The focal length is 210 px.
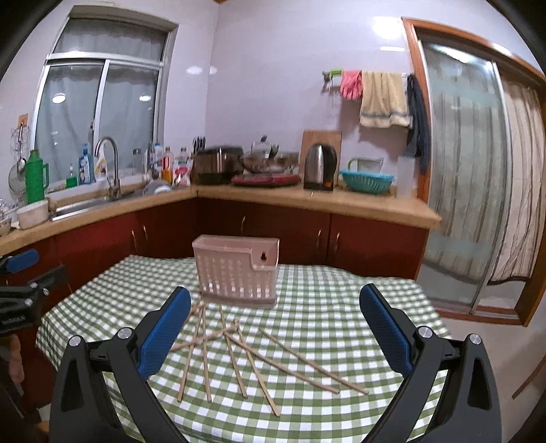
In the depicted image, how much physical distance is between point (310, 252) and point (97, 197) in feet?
4.243

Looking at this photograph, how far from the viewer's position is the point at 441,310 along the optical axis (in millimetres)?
1151

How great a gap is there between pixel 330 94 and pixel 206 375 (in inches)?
57.07

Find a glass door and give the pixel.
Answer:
(468, 177)

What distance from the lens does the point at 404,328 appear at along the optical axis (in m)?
0.072

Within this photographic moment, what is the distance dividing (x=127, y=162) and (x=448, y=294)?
2.710 m

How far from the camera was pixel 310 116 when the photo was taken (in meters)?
1.204

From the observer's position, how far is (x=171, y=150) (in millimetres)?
1328

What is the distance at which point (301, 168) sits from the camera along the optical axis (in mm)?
1302

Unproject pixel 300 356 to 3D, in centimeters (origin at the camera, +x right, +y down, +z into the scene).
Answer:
(4.5, 22.3, 32.1)

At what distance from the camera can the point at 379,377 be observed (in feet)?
0.838

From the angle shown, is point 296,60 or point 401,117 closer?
point 401,117

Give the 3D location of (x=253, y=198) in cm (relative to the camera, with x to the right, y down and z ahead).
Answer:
(-8.8, -13.6, 88.9)

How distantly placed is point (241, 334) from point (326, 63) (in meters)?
1.514

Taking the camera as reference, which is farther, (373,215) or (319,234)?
(319,234)

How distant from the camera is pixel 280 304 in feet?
1.544

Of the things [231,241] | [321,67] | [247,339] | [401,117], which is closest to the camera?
[247,339]

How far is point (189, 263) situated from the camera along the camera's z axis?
0.654 meters

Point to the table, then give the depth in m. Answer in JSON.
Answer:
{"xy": [341, 300], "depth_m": 0.480}
